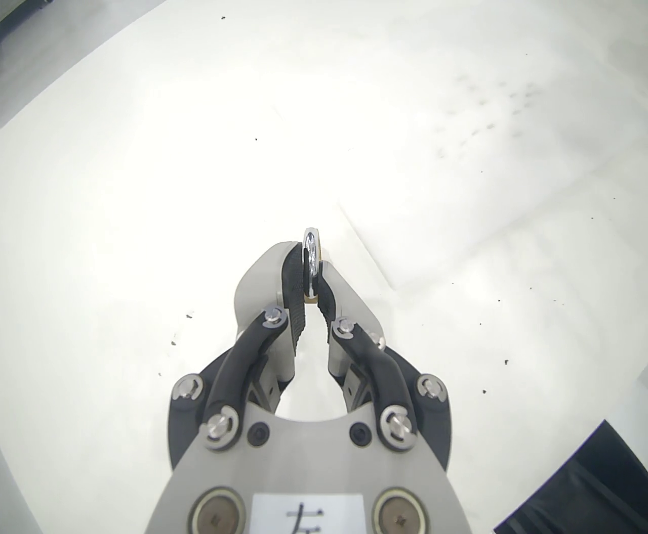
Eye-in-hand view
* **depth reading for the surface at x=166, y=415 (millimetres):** 179
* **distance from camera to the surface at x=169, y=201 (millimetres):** 205
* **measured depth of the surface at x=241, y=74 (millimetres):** 222
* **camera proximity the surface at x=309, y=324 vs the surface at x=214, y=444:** surface at x=214, y=444
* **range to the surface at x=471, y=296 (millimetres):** 176
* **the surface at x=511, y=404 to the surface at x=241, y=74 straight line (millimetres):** 357
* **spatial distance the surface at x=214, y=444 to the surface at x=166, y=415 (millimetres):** 156
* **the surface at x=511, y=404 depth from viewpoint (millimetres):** 163
